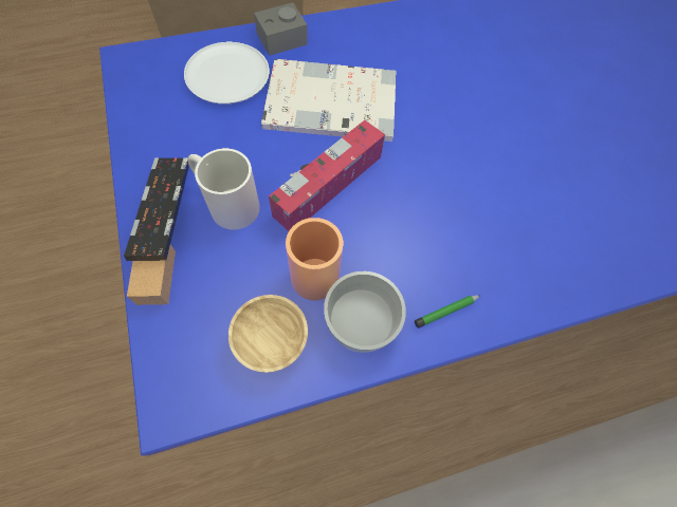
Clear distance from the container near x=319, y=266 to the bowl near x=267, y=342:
2.1 centimeters
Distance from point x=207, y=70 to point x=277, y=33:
13.4 centimeters
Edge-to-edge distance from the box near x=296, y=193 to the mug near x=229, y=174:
2.0 centimeters
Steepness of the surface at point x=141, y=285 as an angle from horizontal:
0 deg
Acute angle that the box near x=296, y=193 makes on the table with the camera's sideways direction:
46 deg
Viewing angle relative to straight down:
25 deg
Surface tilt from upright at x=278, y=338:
89 deg
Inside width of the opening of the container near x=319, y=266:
5.6 centimeters
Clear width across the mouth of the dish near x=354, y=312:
9.2 centimeters
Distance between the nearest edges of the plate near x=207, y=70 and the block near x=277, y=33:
1.5 centimeters
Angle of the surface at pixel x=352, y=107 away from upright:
90 deg
